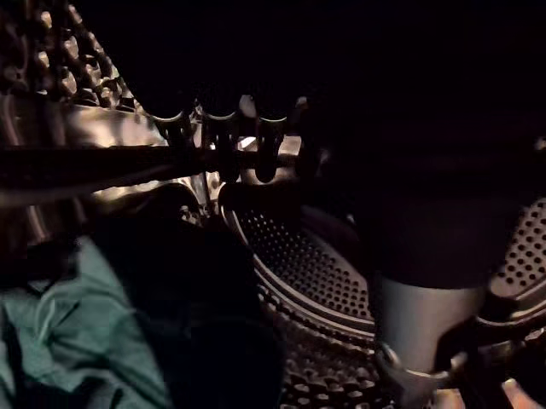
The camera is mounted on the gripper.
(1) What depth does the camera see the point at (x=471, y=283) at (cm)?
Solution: Roughly 9 cm.
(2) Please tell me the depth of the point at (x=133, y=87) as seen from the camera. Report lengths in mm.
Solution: About 65 mm.
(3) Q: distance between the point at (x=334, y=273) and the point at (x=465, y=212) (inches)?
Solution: ~16 in
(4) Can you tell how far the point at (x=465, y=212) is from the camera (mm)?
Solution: 68 mm.
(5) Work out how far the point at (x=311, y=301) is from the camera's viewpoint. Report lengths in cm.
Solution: 47 cm.
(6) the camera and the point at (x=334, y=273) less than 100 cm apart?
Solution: Yes.
